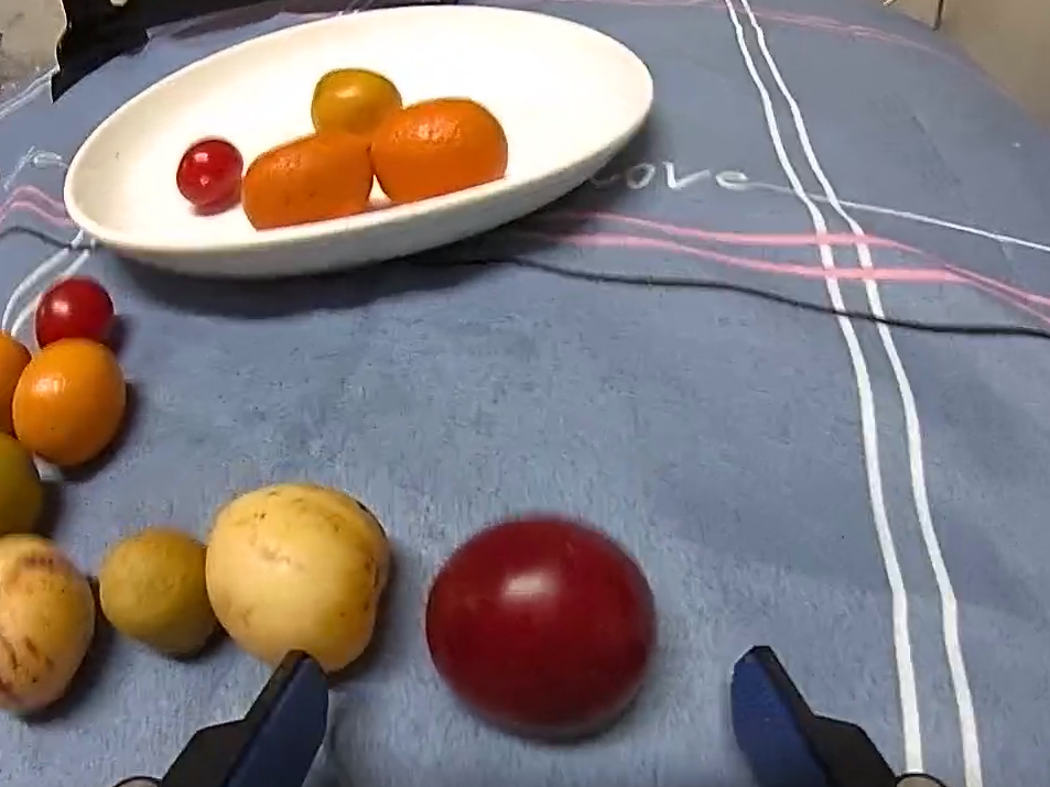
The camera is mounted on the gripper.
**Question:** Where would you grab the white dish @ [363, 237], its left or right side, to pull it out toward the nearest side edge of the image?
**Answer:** left

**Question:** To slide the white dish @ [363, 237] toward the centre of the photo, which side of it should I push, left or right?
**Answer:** left

